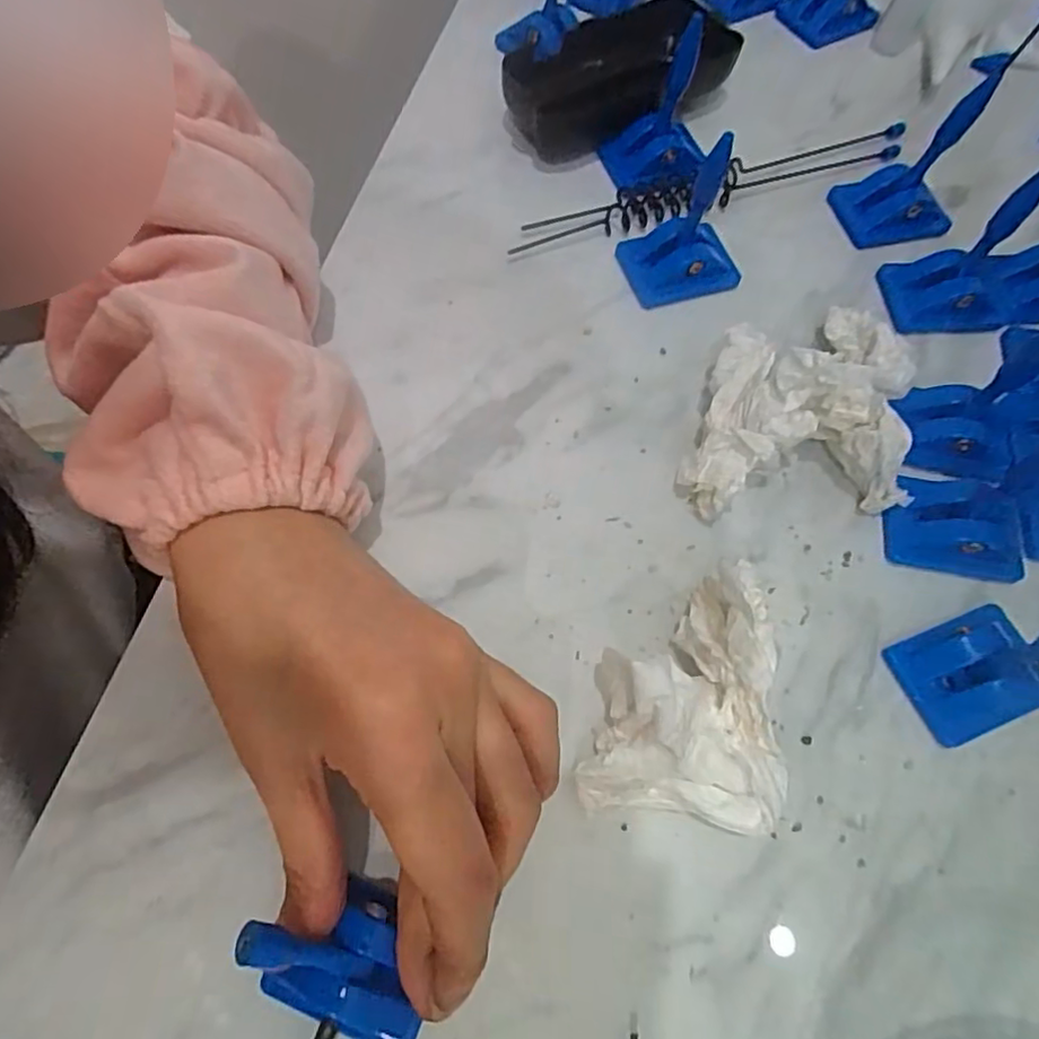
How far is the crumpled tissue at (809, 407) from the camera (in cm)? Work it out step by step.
Edges: (694, 441), (910, 440)
Real span ≈ 7.7 cm
Apparent span = √((910 - 694)² + (441 - 440)²) = 216 px
Focal length ≈ 660 px
Distance from the camera = focal length × real span / apparent span = 660 × 7.7 / 216 = 23.5 cm
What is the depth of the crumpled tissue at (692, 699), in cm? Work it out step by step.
Edges: (739, 561), (739, 835)
Real span ≈ 8.1 cm
Apparent span = 835 - 561 = 274 px
Distance from the camera = focal length × real span / apparent span = 660 × 8.1 / 274 = 19.5 cm
